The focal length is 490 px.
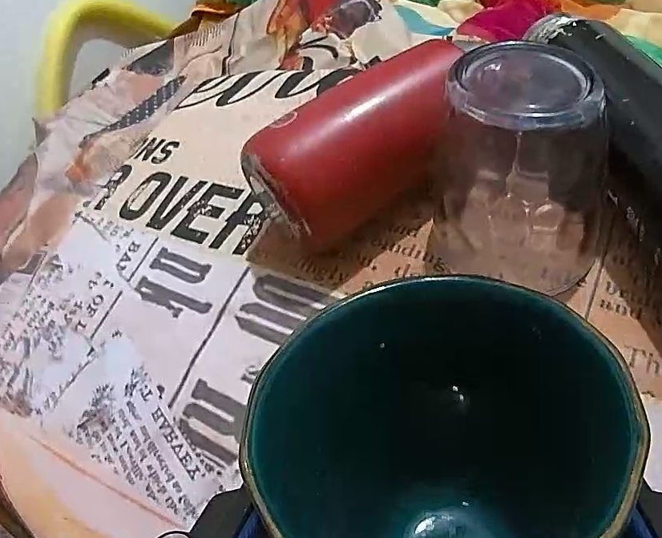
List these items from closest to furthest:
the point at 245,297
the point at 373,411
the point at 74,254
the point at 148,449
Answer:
the point at 373,411
the point at 148,449
the point at 245,297
the point at 74,254

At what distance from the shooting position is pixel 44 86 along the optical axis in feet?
3.499

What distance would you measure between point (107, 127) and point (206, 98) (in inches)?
9.67

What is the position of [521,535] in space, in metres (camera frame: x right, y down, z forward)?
(0.048, 0.070, 0.110)

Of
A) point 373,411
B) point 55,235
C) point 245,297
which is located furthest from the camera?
point 55,235

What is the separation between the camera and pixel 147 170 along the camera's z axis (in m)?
0.325

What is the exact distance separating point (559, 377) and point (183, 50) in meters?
0.747

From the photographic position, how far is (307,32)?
1.545 feet

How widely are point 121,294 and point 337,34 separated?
0.337m

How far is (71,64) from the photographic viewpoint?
114.6 cm

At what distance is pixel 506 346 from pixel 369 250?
0.127m

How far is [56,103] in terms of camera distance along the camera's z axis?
43.62 inches

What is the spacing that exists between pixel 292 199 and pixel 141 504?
0.459 feet

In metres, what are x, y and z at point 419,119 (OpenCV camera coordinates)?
(0.035, -0.063, 0.199)

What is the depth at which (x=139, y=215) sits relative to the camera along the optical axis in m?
0.296

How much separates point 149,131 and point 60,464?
1.384ft

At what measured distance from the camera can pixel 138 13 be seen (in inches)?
47.78

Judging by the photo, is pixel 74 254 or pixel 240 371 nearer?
pixel 240 371

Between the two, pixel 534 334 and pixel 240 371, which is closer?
pixel 534 334

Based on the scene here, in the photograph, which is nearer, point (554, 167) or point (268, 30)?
point (554, 167)

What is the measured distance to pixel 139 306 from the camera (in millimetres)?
248

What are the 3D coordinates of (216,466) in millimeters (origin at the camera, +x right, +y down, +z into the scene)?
(-48, 76, 184)

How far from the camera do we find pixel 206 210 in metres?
0.279
